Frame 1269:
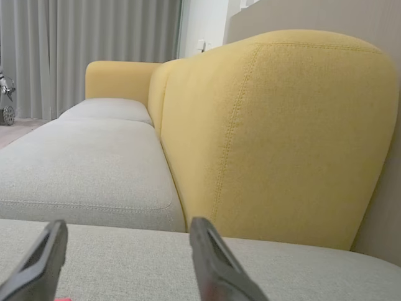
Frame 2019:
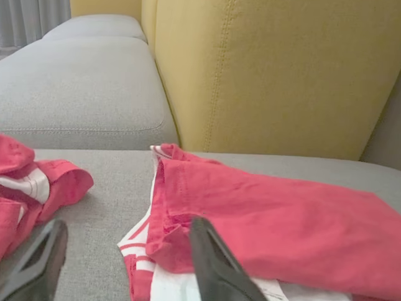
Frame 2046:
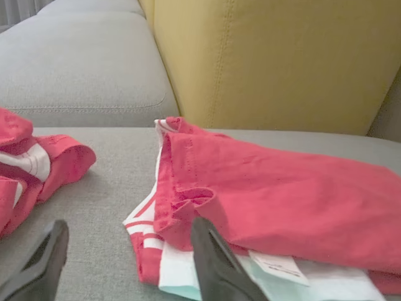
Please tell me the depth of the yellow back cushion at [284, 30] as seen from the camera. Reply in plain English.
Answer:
I'd estimate 48.8 cm.
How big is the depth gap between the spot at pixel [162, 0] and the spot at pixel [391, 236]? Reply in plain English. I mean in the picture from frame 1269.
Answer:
Approximately 294.2 cm.
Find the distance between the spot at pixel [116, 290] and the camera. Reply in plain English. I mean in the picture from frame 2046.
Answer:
Roughly 16.7 cm.
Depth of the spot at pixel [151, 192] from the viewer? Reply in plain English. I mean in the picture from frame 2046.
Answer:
It's about 25.6 cm away.
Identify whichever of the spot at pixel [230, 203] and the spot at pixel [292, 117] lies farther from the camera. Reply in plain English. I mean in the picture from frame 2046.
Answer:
The spot at pixel [292, 117] is the farther one.
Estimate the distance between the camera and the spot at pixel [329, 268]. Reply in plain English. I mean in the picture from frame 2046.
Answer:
Approximately 19.6 cm.
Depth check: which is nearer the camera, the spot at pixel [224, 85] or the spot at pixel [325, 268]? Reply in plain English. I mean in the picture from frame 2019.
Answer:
The spot at pixel [325, 268].
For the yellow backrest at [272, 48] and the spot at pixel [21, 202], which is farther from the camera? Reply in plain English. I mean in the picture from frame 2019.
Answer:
My answer is the yellow backrest at [272, 48].
